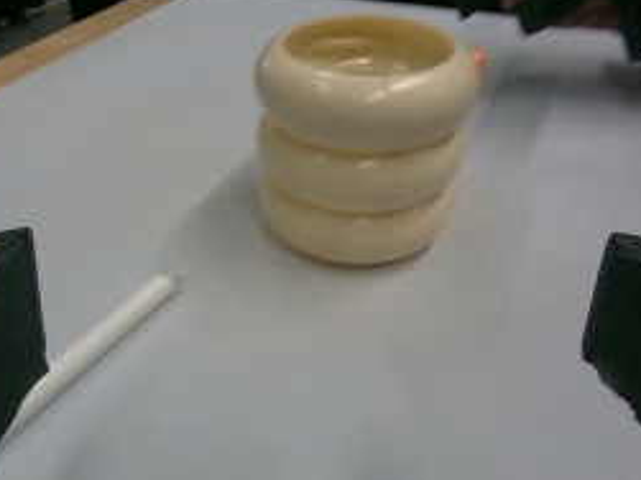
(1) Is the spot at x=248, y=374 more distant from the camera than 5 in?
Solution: yes
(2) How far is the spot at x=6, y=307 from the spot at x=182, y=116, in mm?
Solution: Just about 355 mm.
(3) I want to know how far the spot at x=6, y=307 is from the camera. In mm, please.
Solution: The depth is 74 mm.
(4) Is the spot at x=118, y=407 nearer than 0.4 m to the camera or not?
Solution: yes
